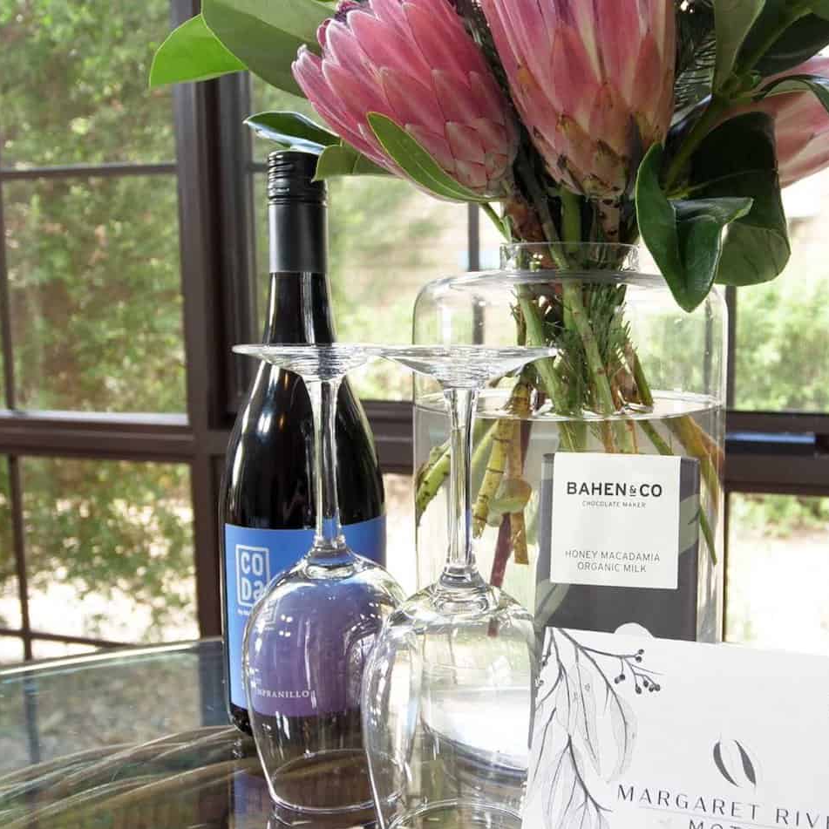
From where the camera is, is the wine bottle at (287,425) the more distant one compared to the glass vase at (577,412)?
yes
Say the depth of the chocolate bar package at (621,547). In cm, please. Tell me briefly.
From the viewpoint of this photo, the chocolate bar package at (621,547) is 52.2 cm away.
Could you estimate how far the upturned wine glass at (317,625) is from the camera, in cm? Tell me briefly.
The upturned wine glass at (317,625) has a depth from the camera of 55.7 cm.
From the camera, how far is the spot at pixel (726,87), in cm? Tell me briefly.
The z-distance from the camera to the spot at pixel (726,87) is 50.8 cm.
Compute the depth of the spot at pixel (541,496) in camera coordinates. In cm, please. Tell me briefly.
The distance between the lens and the spot at pixel (541,496) is 53.2 cm.
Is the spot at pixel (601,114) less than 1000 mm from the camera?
yes
